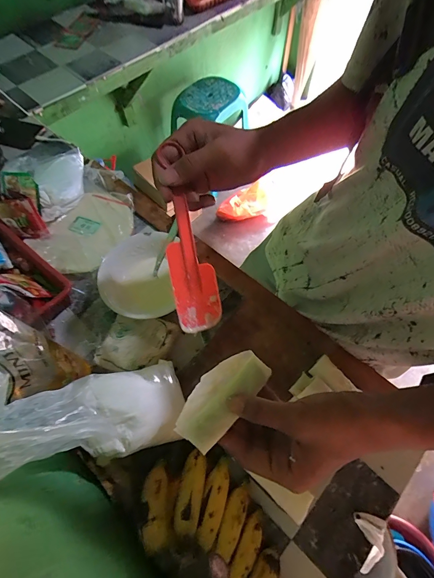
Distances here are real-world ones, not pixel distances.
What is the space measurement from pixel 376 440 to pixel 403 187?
216 millimetres

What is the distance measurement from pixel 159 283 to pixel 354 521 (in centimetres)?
42.9

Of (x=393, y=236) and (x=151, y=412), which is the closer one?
(x=393, y=236)

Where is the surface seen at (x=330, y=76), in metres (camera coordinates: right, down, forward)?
(0.742, -1.385, 2.051)

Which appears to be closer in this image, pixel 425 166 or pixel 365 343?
pixel 425 166

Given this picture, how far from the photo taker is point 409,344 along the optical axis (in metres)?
0.322

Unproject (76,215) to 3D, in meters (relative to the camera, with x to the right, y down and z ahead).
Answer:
(-0.278, -0.146, 0.622)

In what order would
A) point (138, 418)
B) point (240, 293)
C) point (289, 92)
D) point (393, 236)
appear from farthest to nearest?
point (289, 92) > point (240, 293) > point (138, 418) > point (393, 236)

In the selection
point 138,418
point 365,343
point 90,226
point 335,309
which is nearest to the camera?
point 138,418

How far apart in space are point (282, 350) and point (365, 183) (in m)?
0.257

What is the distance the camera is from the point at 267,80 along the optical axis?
203.1 centimetres

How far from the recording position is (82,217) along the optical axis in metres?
0.618

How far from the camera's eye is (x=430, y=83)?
21.8 cm

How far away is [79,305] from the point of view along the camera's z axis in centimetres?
53.8

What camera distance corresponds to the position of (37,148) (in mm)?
745

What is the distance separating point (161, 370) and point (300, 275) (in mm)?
270

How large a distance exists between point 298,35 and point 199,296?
216.8cm

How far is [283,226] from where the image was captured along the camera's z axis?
60.9cm

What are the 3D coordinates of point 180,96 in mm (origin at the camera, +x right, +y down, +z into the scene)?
(-173, -915, 1496)

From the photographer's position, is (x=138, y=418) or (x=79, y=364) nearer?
(x=138, y=418)

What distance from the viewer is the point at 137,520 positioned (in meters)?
0.383

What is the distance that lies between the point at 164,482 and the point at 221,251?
4.275 ft

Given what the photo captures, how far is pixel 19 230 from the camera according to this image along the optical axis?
1.900 ft
